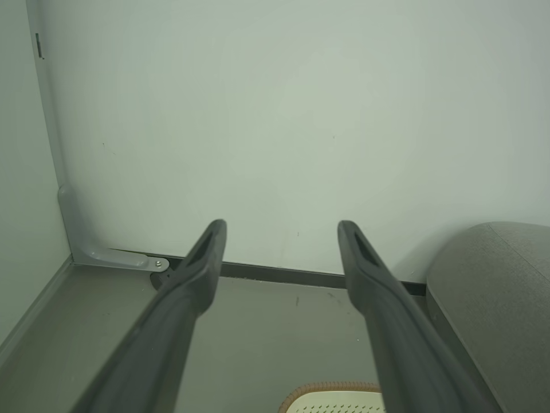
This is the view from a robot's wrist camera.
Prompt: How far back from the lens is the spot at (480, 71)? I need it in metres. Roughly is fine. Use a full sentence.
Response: From the viewpoint of this photo, the spot at (480, 71) is 0.51 metres away.

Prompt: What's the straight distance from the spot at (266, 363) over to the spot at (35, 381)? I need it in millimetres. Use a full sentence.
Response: As the crow flies, the spot at (266, 363) to the spot at (35, 381) is 429 millimetres.

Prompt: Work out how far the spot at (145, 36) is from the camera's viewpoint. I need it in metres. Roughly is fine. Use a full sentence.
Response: The depth of the spot at (145, 36) is 0.47 metres.

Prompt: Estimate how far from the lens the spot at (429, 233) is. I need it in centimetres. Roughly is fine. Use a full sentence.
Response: The camera is separated from the spot at (429, 233) by 72 centimetres.

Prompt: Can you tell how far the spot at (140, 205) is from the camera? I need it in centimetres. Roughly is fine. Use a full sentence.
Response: The spot at (140, 205) appears at a camera distance of 65 centimetres.

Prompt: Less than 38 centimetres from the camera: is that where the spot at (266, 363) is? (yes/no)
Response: No.

